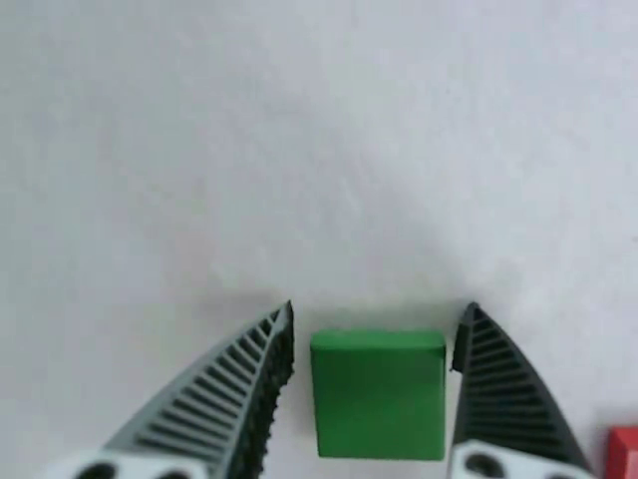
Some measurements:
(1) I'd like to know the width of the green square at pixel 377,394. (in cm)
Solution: Approximately 3.4 cm.
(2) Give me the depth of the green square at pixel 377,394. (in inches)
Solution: Approximately 4.7 in.
